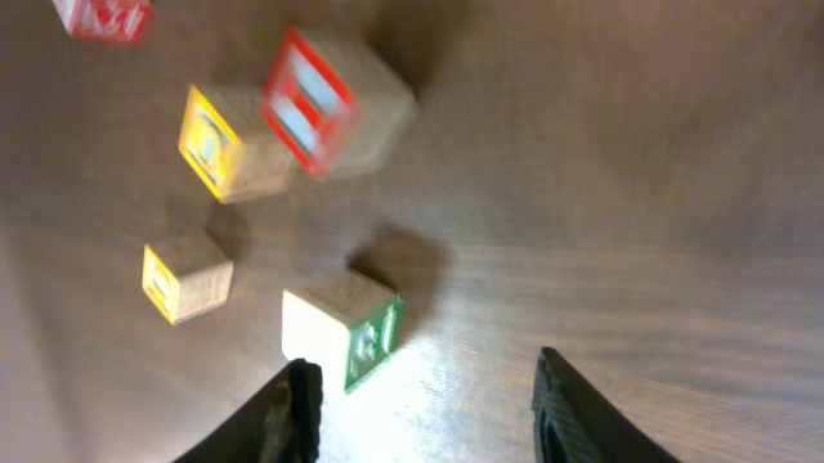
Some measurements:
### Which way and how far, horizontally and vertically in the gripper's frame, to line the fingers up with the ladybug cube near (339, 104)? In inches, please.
0.8 inches left; 2.1 inches up.

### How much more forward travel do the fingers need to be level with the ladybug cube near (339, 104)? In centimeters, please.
4.6 centimeters.

